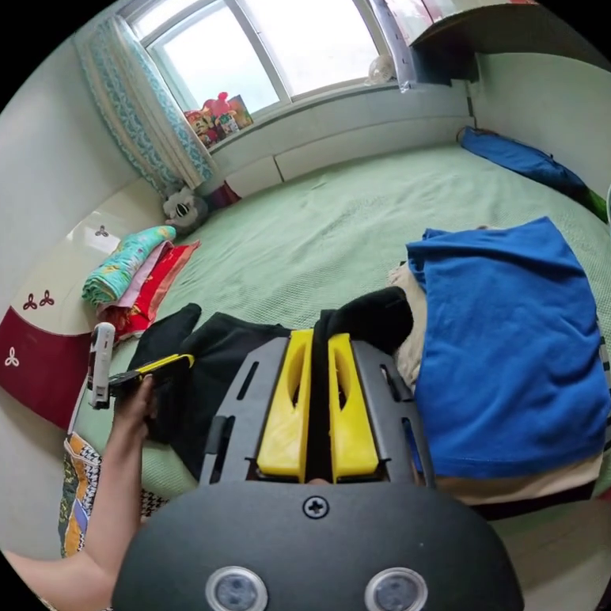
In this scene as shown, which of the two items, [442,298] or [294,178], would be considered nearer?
[442,298]

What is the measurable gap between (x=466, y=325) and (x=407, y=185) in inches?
28.54

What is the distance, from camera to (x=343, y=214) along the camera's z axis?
70.4cm

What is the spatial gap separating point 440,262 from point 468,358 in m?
0.130

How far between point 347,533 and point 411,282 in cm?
31.8

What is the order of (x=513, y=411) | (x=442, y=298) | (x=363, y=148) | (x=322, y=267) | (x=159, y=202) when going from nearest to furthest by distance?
(x=513, y=411) → (x=442, y=298) → (x=322, y=267) → (x=363, y=148) → (x=159, y=202)

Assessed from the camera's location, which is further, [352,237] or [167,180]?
[167,180]

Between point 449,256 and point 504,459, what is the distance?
0.761 ft

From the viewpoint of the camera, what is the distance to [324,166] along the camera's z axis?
4.216 feet

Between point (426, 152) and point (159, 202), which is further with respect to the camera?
point (159, 202)

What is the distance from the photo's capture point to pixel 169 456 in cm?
36.0

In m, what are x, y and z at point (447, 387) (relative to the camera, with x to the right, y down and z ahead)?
(0.134, 0.073, 0.172)

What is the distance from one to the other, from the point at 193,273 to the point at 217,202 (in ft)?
2.837

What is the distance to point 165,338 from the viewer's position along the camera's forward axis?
22.33 inches

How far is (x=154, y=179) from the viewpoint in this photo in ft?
4.314

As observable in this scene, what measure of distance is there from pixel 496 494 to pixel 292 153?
1.629m

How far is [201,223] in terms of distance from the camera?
4.732 feet

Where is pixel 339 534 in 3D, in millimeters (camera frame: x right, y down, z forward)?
(6, 50, 32)

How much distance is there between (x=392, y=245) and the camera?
1.598ft

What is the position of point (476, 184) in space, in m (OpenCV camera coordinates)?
(0.563, -0.443, 0.571)

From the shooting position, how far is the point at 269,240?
77.3 cm

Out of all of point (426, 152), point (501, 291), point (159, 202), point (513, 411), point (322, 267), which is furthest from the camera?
point (159, 202)

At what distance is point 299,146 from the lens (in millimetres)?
1215
